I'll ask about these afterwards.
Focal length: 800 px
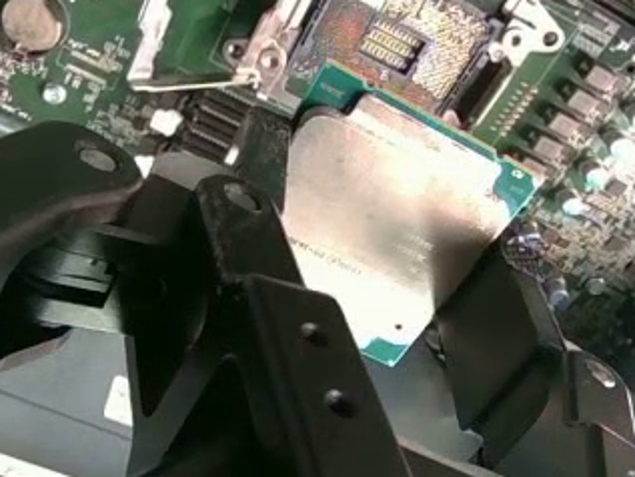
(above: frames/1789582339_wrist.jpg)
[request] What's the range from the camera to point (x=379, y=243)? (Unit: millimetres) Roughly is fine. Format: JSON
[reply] {"answer_mm": 145}
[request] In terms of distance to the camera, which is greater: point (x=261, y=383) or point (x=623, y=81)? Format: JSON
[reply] {"answer": "point (x=623, y=81)"}
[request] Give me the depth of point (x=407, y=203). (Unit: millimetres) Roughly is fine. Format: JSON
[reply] {"answer_mm": 141}
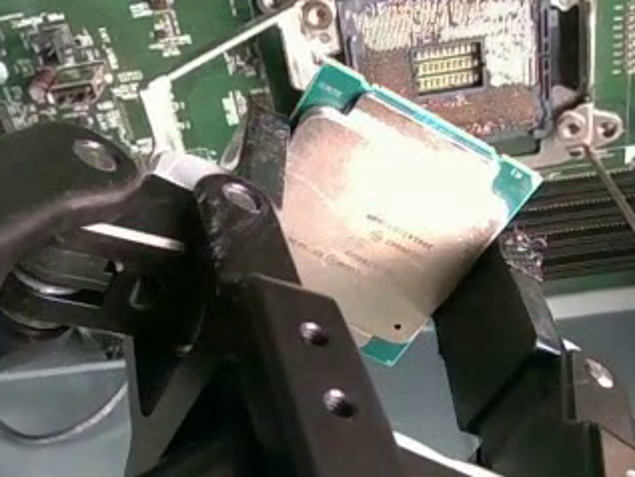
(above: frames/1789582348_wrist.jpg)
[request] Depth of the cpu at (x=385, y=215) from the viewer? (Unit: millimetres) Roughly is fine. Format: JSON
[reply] {"answer_mm": 146}
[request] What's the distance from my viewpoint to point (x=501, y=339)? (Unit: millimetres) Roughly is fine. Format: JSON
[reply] {"answer_mm": 130}
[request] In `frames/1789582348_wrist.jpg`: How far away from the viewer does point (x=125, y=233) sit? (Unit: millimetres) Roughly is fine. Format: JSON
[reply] {"answer_mm": 109}
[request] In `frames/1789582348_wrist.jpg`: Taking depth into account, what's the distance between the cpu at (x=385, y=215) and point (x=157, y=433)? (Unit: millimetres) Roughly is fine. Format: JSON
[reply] {"answer_mm": 61}
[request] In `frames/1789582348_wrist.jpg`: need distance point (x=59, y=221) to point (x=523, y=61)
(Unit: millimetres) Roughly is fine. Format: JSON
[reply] {"answer_mm": 172}
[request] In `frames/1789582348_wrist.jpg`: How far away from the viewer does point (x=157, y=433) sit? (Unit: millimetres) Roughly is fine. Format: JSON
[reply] {"answer_mm": 104}
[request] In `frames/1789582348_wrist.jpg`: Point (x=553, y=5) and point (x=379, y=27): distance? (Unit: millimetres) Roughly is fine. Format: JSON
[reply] {"answer_mm": 50}
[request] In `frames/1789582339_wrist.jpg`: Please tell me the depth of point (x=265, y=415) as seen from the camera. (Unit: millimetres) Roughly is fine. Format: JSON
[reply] {"answer_mm": 79}
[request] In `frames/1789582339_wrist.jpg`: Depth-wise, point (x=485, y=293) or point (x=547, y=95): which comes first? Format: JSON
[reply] {"answer": "point (x=485, y=293)"}
